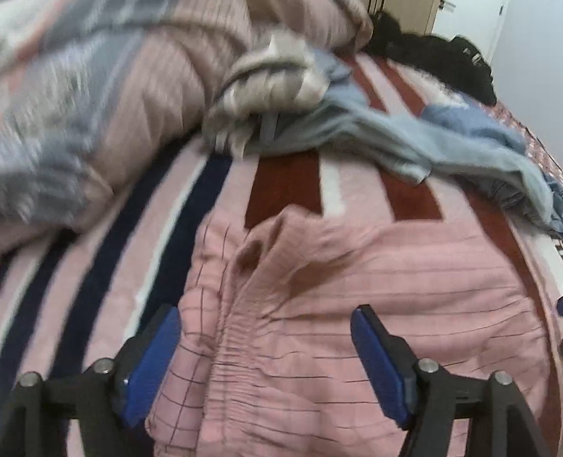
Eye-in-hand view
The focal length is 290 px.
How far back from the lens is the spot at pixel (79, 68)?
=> 19.4 cm
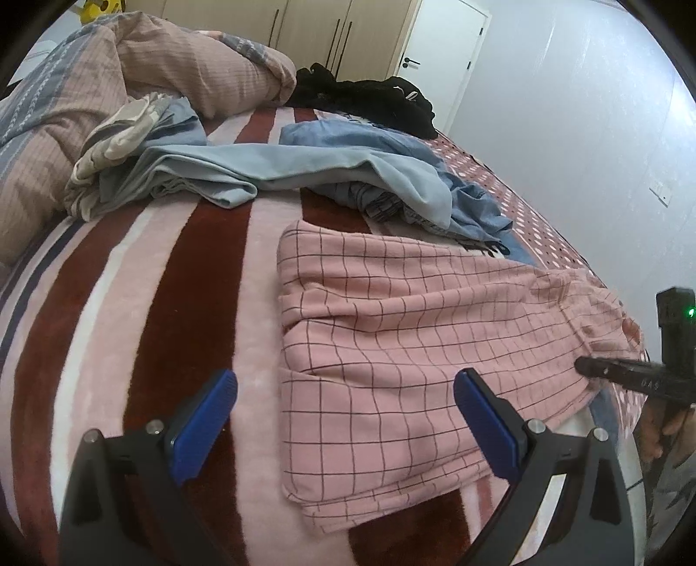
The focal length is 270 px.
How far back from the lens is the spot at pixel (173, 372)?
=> 14.5 cm
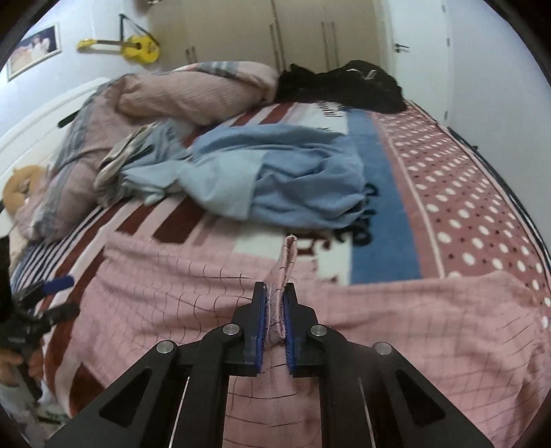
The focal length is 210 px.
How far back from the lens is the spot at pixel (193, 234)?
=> 28.9 cm
